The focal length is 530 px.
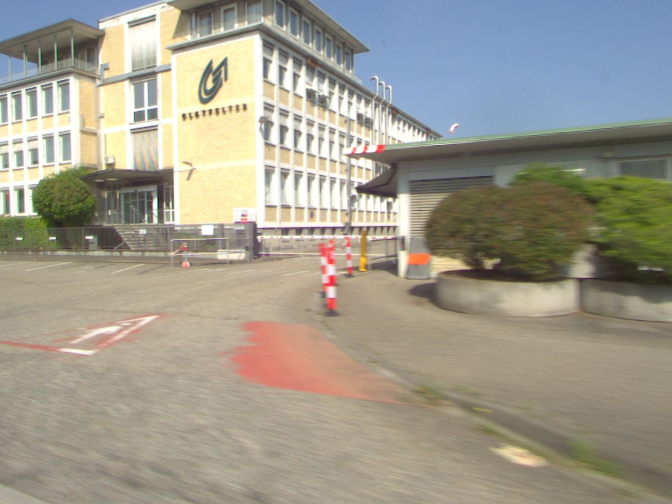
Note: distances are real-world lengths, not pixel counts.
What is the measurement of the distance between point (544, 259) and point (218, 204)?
2308cm

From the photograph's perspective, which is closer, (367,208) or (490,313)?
(490,313)

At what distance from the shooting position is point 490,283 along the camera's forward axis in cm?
841

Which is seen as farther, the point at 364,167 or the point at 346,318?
the point at 364,167

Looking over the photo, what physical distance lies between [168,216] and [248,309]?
25762mm

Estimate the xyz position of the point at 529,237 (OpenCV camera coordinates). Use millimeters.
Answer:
(2748, -213, 8005)

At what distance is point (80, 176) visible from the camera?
33.0m

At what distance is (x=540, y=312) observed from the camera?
8.31m

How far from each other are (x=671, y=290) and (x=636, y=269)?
49 cm

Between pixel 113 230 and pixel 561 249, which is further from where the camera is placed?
pixel 113 230

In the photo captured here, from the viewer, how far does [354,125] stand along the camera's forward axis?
40410mm

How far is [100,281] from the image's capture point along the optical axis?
1454cm

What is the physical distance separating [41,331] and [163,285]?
230 inches

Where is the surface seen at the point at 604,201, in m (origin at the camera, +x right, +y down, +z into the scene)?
(4.24, -0.78, 9.01)

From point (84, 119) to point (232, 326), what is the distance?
3161 centimetres

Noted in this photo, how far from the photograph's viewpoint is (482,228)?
336 inches

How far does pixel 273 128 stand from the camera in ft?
96.8

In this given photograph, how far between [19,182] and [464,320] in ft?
124

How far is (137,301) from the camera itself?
34.2 feet

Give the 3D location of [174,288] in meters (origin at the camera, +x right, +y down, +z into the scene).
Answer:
(-4.02, 0.87, 12.71)

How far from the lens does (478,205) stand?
9167 mm

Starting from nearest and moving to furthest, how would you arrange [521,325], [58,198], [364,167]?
1. [521,325]
2. [58,198]
3. [364,167]

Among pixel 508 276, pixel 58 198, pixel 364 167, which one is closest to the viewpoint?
pixel 508 276
